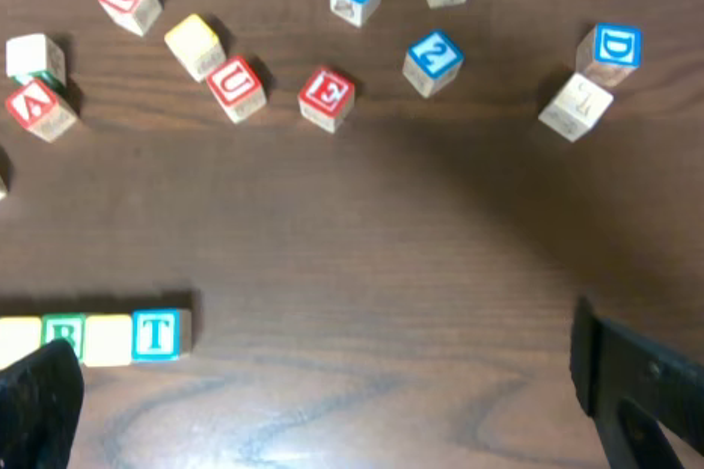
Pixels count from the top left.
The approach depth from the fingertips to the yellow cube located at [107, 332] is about 17 cm.
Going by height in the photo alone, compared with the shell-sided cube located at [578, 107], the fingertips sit lower.
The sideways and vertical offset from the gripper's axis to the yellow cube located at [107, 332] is 13 cm to the left and 14 cm down.
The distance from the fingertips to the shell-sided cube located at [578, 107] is 31 cm.
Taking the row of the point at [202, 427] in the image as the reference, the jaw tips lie above it.
